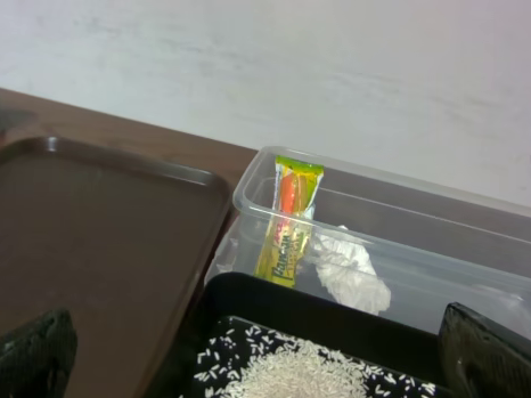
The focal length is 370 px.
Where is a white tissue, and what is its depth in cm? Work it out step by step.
Position in the image: (348, 275)
Opposite edges: (325, 285), (370, 259)
Size in pixels = √((370 − 325)² + (285 − 259)²) = 52 px
True size ≈ 4.6 cm
Depth = focal length × true size / size in pixels = 370 × 4.6 / 52 = 32.7 cm
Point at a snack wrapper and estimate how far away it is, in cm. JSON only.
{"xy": [300, 175], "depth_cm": 34.9}
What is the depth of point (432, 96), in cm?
51.9
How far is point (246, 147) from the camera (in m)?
0.618
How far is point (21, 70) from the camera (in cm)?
65.0
